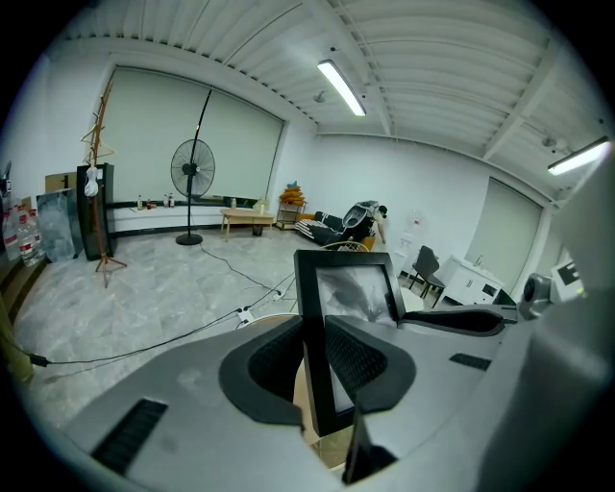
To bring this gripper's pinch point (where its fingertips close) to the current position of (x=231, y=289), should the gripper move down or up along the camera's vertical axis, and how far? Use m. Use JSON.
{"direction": "down", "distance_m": 0.341}

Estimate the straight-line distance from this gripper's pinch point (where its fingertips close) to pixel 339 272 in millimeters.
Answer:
38

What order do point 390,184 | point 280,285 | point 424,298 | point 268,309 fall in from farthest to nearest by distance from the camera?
point 390,184 > point 424,298 > point 280,285 > point 268,309

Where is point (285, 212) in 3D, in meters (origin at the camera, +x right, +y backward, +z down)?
(-0.616, -3.595, -0.867)

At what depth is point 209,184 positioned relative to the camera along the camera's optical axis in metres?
1.666

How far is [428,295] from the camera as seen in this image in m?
2.001

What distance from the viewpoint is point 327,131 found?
3.020 meters

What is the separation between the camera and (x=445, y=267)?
6.760ft

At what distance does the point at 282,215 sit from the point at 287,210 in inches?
7.15

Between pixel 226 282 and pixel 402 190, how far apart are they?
317.4 centimetres

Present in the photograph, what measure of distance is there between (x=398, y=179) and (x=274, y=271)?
9.151ft

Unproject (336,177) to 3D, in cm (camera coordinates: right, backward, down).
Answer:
(62.1, -318.1, -163.5)

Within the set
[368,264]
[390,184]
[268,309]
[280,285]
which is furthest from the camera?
[390,184]

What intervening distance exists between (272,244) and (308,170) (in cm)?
234.6

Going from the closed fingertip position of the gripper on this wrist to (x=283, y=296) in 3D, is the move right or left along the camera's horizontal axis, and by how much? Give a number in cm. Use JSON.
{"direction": "left", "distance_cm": 25.8}

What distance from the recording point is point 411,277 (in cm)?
249.3

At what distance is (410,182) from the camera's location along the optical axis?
2.309 meters

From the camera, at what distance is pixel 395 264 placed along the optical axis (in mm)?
2470

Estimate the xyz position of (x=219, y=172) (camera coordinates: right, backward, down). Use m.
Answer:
(-1.638, -2.211, -1.351)

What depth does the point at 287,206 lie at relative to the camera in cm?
354.1

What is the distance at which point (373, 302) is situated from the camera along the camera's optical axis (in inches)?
4.79

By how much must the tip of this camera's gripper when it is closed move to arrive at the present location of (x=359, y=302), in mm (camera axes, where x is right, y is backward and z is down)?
(35, -9, -5)

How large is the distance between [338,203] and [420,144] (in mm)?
2120

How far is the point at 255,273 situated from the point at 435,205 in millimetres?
3147

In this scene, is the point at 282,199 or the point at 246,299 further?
the point at 282,199

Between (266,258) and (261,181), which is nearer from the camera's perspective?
(266,258)

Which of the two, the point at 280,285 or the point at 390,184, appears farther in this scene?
the point at 390,184
